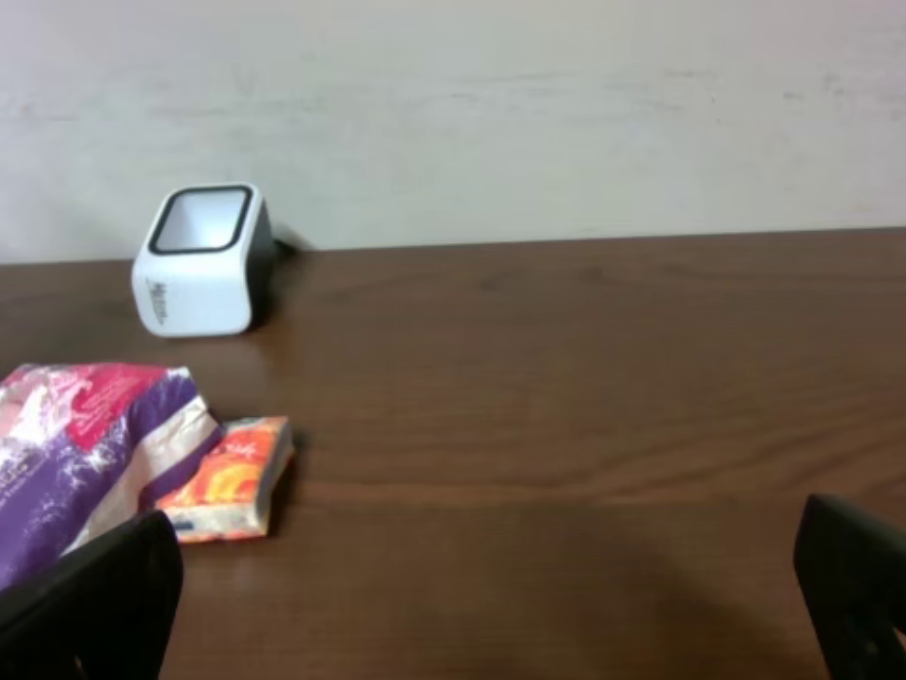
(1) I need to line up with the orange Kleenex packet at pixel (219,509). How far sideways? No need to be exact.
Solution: Left 0.12 m
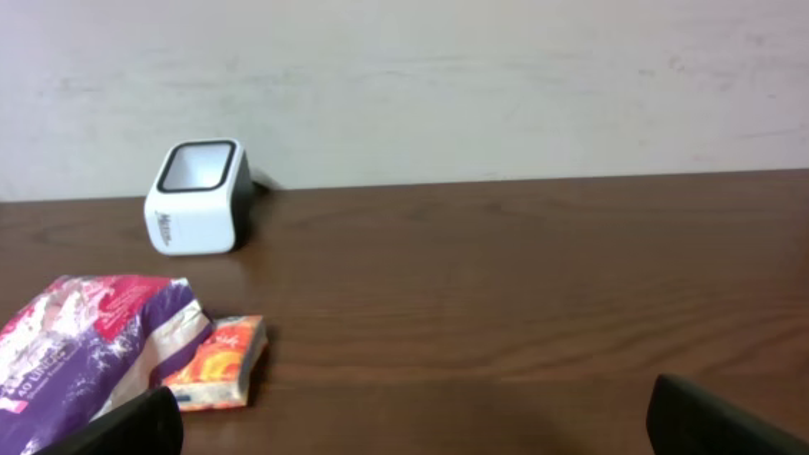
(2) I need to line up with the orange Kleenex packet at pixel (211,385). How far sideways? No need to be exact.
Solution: Left 0.12 m
